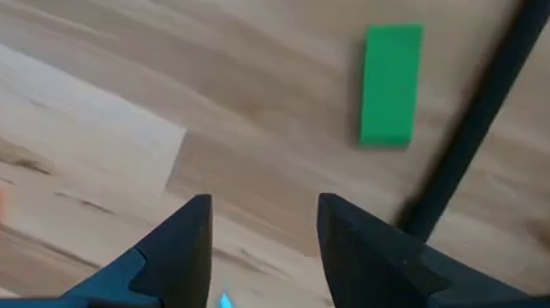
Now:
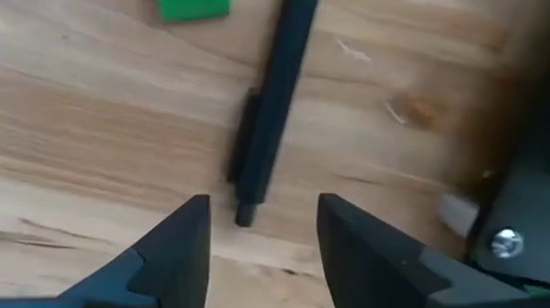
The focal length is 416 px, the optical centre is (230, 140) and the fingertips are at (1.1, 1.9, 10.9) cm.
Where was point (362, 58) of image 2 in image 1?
[507, 189]
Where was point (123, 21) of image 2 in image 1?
[332, 142]
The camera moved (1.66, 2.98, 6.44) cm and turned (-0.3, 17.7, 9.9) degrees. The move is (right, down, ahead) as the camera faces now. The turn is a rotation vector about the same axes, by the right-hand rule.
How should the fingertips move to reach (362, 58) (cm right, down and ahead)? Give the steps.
Same point in image 1: (507, 189)
Lens distortion: small
Corrected for the turn = (507, 189) rotated by (0.3, -17.7, -9.9) degrees = (353, 149)
Parallax in y = 149 - 58 = 91 px
Pixels from centre = 149 - 140 = 9 px
Depth = (focal length × move down - pixels from centre × move ahead) / parallax = (416 × 2.98 - 9 × 6.44) / 91 = (1239.68 - 57.96) / 91 = 1181.72 / 91 = 13.0 cm
Right of the camera = (x - centre x) × depth / focal length = (362 - 230) × 13.0 / 416 = 4.1 cm
Down from the camera = (y - centre y) × depth / focal length = (58 - 140) × 13.0 / 416 = -2.6 cm
From the fingertips = (right, down, depth) - fingertips = (4.1, -2.6, 13.0) - (1.1, 1.9, 10.9) = (3.0, -4.5, 2.1) cm
Would the fingertips close on that exact spot? no
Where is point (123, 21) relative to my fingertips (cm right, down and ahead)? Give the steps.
Same point in image 1: (332, 142)
Lens distortion: small
Corrected for the turn = (332, 142) rotated by (0.3, -17.7, -9.9) degrees = (201, 134)
Parallax in y = 134 - 21 = 113 px
Pixels from centre = 134 - 140 = -6 px
Depth = (focal length × move down - pixels from centre × move ahead) / parallax = (416 × 2.98 - (-6) × 6.44) / 113 = (1239.68 - (-38.64)) / 113 = 1278.32 / 113 = 11.3 cm
Right of the camera = (x - centre x) × depth / focal length = (123 - 230) × 11.3 / 416 = -2.9 cm
Down from the camera = (y - centre y) × depth / focal length = (21 - 140) × 11.3 / 416 = -3.2 cm
From the fingertips = (right, down, depth) - fingertips = (-2.9, -3.2, 11.3) - (1.1, 1.9, 10.9) = (-4.0, -5.1, 0.4) cm
Would the fingertips close on that exact spot? no
